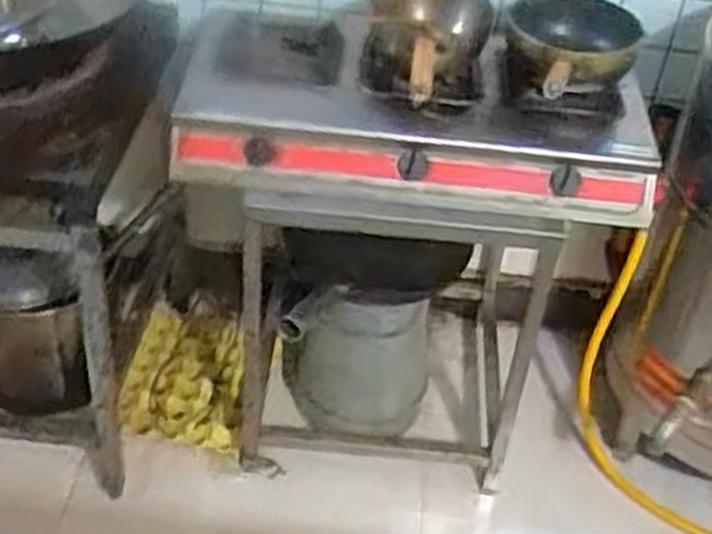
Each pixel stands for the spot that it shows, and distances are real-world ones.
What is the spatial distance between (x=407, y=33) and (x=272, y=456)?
83.8 cm

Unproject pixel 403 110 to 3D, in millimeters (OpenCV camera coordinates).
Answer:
(72, -236, 1498)

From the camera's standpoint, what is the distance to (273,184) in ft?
4.840

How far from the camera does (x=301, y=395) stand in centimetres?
193.5

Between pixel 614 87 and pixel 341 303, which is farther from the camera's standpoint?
pixel 341 303

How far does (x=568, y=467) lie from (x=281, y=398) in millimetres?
566

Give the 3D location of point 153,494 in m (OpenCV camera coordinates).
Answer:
(-0.368, 0.414, 1.858)

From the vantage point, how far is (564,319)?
2166mm

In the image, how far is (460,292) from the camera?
7.116 ft

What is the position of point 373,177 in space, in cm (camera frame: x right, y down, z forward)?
(2.7, -13.1, 146.3)

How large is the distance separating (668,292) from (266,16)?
837 millimetres

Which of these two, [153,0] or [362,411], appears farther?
[362,411]

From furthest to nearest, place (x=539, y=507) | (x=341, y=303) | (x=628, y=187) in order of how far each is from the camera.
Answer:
(x=539, y=507)
(x=341, y=303)
(x=628, y=187)

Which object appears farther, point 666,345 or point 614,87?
point 666,345

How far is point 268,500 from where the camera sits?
1.867 meters

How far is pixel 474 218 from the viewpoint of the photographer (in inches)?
57.40

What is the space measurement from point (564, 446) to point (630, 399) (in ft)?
0.543

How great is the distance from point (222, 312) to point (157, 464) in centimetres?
41.2

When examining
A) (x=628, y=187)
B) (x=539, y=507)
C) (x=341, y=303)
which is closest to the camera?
(x=628, y=187)

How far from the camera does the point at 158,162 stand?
6.282 feet

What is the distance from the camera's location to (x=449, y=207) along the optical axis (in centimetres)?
145.9

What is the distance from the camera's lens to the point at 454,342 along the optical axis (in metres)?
2.170

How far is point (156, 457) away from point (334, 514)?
0.344m
